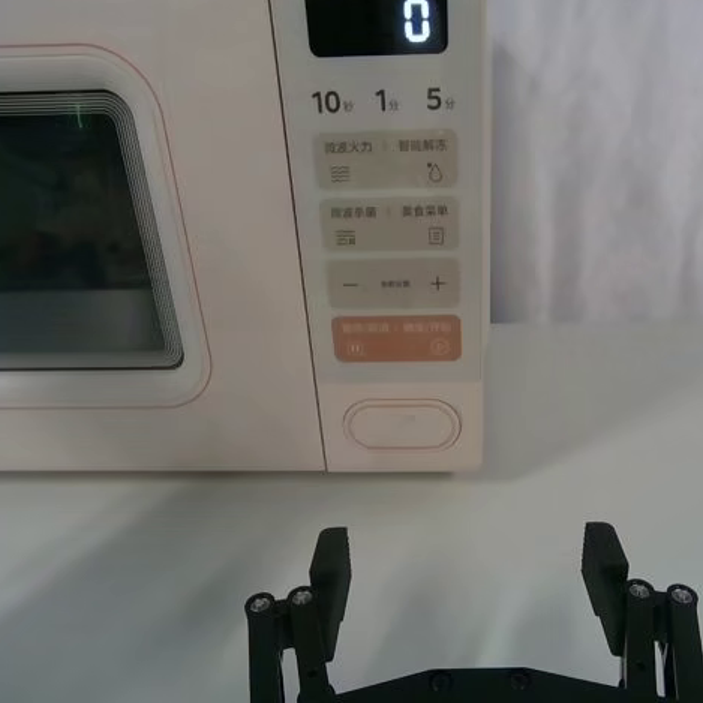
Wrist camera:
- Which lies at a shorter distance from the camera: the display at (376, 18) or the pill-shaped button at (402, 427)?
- The display.
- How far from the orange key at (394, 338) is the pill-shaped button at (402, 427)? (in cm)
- 4.9cm.
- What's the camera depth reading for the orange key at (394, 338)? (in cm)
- 27.4cm.
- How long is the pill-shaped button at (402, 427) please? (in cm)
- 5.8cm.
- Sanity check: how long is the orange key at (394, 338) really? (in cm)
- 5.9cm.
